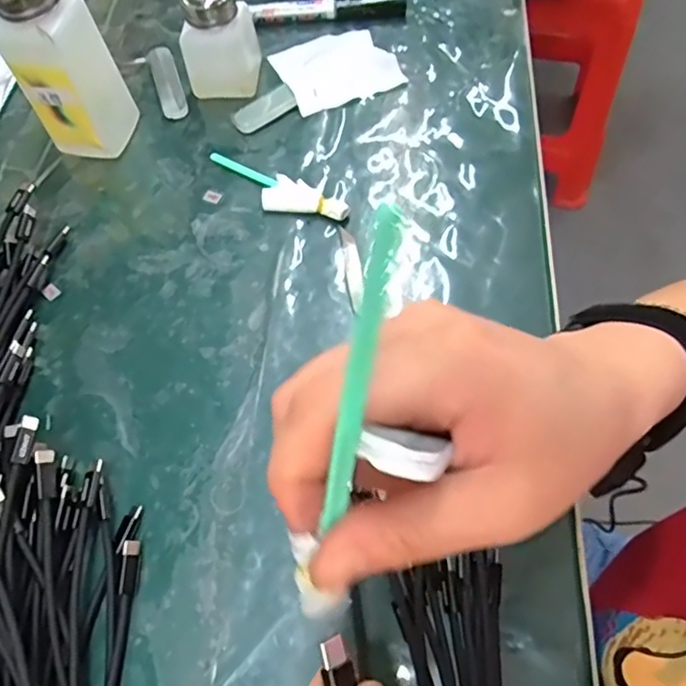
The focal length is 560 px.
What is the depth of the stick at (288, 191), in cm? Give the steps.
Edge pixels: (211, 160), (347, 204)
True span ≈ 10.4 cm
Span in pixels = √((347 − 211)² + (204 − 160)²) = 143 px
Depth = focal length × true span / span in pixels = 560 × 10.4 / 143 = 40.7 cm
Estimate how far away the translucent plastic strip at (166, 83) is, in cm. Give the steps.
Edge pixels: (156, 47), (179, 119)
True span ≈ 6.3 cm
Span in pixels = √((179 − 156)² + (119 − 47)²) = 76 px
Depth = focal length × true span / span in pixels = 560 × 6.3 / 76 = 46.4 cm
